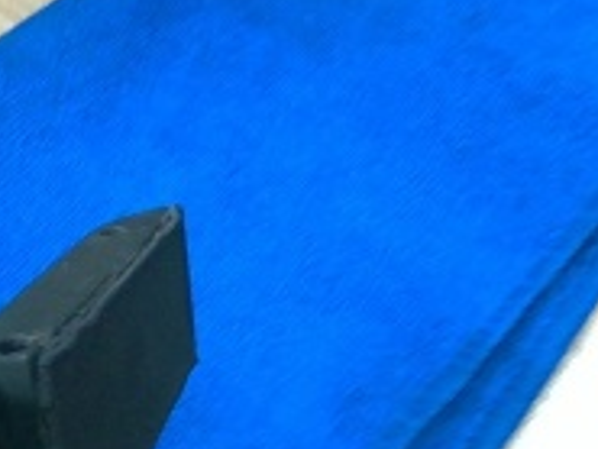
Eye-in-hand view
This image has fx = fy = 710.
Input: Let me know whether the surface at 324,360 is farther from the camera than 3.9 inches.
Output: yes
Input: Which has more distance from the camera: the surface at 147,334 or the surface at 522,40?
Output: the surface at 522,40
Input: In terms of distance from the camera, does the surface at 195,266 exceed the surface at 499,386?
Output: yes
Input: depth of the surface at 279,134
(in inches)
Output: approximately 6.4 inches
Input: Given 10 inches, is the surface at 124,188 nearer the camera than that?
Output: yes
